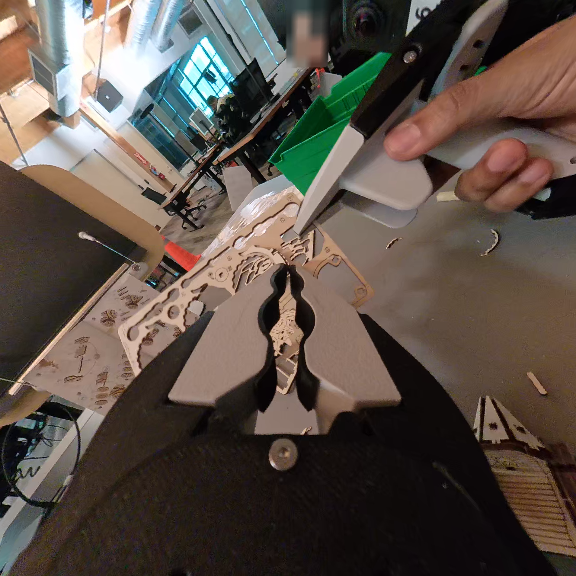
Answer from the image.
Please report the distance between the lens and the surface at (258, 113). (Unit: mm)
About 2521 millimeters from the camera.

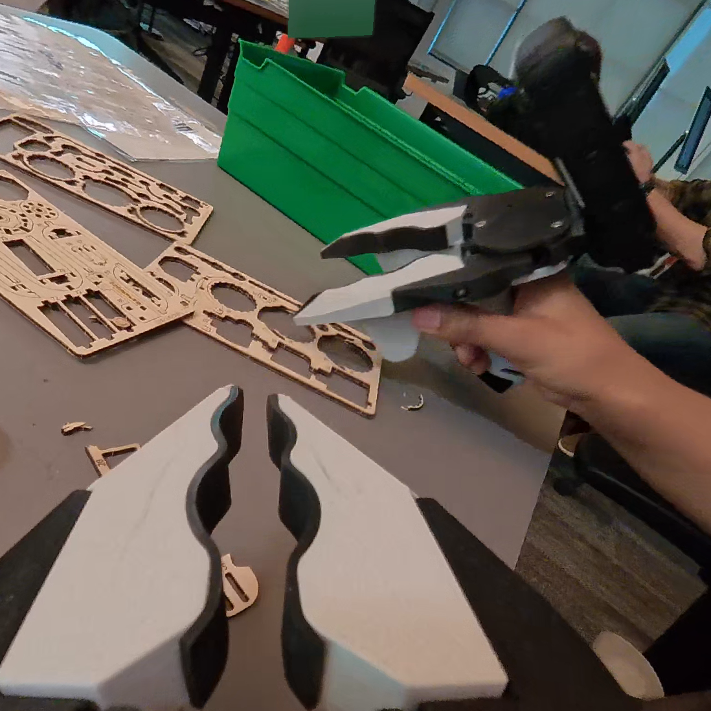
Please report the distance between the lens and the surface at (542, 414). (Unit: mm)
About 461 millimeters from the camera.

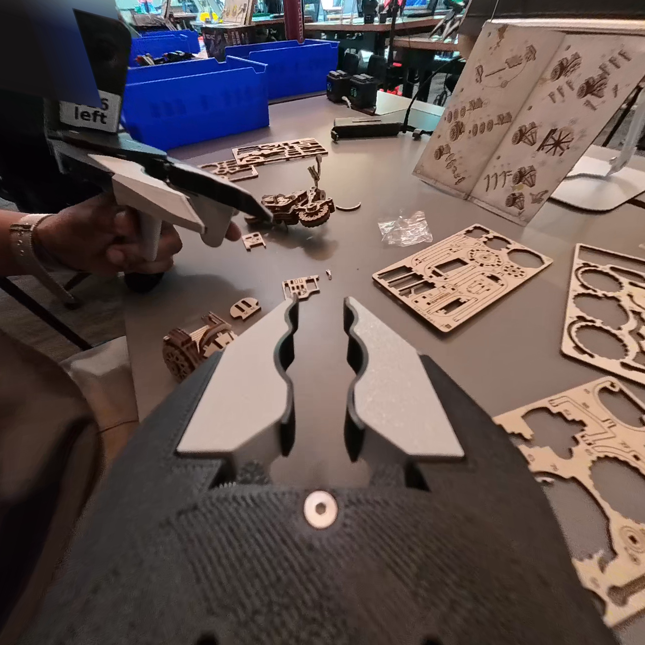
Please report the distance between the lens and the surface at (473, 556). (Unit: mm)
About 44 millimeters from the camera.

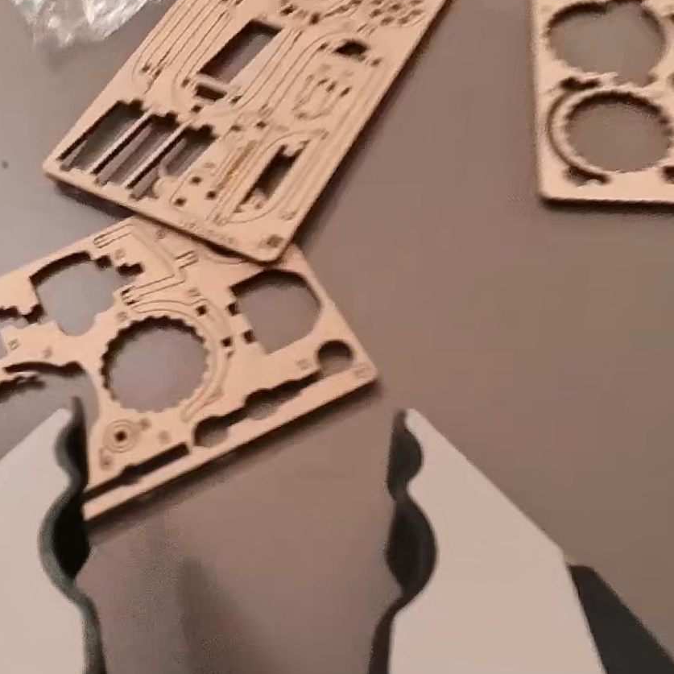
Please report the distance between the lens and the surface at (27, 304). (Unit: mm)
About 201 millimeters from the camera.

